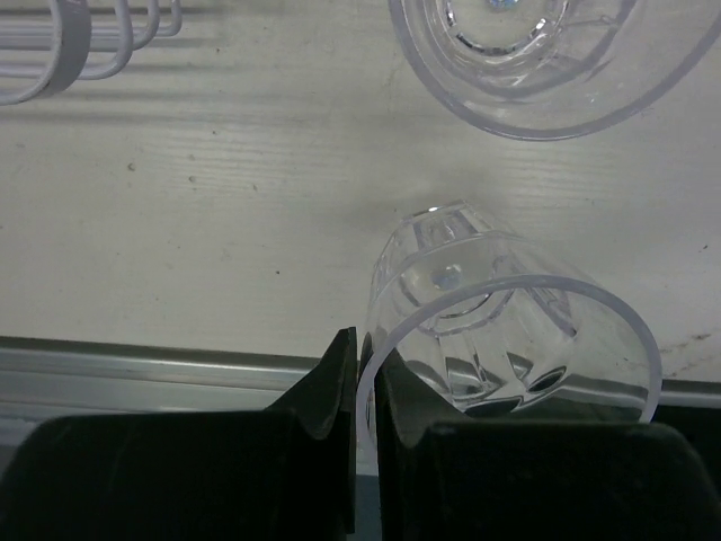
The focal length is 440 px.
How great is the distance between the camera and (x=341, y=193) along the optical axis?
21.9 centimetres

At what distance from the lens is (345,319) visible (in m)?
0.254

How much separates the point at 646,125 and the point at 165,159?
22.5 cm

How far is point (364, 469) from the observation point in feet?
0.998

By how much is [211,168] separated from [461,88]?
0.125m

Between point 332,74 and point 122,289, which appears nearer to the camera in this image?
point 332,74

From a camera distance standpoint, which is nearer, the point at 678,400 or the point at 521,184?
the point at 521,184

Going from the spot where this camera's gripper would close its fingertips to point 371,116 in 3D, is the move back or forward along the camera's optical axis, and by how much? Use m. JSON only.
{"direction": "forward", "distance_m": 0.052}

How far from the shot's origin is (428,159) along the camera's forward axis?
0.208 meters

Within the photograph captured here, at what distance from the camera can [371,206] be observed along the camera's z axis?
0.727 ft

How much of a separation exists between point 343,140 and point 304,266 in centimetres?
7.1

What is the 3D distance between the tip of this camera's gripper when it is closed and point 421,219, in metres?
0.088

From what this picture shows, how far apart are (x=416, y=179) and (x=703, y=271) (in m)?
0.154

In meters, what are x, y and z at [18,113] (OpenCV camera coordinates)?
(-0.172, -0.081, 0.215)

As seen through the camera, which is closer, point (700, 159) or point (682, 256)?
point (700, 159)

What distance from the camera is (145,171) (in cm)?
22.3

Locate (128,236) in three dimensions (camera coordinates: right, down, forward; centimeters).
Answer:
(-13.2, -2.3, 24.1)

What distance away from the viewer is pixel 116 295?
0.260m

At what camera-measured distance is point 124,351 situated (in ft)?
0.915

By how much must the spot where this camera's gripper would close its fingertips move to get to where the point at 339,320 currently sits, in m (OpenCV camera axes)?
(-0.016, 0.007, 0.106)

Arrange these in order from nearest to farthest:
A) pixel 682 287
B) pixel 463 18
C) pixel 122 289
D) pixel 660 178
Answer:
pixel 463 18
pixel 660 178
pixel 682 287
pixel 122 289

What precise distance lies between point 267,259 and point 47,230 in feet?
0.410

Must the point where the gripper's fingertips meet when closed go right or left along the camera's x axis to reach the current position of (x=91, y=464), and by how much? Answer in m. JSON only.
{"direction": "left", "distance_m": 0.019}

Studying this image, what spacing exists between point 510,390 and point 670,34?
0.160m

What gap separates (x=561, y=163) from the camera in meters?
0.204

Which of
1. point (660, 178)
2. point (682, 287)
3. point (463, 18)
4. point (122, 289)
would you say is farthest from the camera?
point (122, 289)

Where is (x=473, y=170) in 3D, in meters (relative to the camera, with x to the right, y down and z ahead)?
(0.049, -0.050, 0.209)
